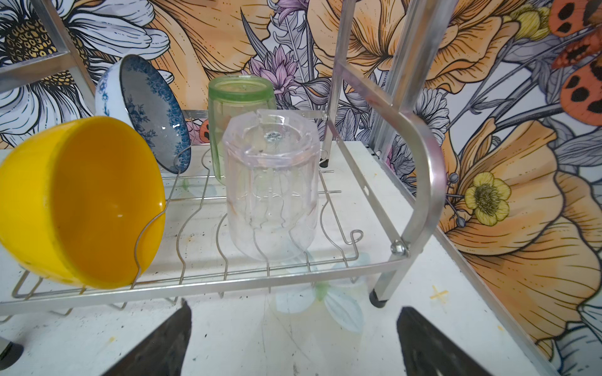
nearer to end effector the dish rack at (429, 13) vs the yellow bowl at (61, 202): The yellow bowl
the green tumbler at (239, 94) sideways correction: Left 4.7 cm
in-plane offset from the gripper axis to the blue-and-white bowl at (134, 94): Left 16.7 cm; up 8.0 cm
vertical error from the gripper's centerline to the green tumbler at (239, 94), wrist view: Up 8.1 cm
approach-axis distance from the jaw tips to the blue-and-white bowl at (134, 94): 18.8 cm
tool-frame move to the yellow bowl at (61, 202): Left 12.8 cm; up 3.4 cm; forward 4.3 cm
